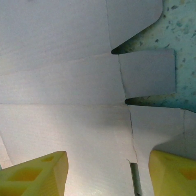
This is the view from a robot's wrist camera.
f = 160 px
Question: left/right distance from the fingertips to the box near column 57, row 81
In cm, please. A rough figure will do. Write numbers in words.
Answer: left: four centimetres

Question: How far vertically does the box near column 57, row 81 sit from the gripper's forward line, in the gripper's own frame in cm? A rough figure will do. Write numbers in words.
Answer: up: three centimetres

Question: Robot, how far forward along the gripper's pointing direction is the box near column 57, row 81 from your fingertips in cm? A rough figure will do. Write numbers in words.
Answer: six centimetres

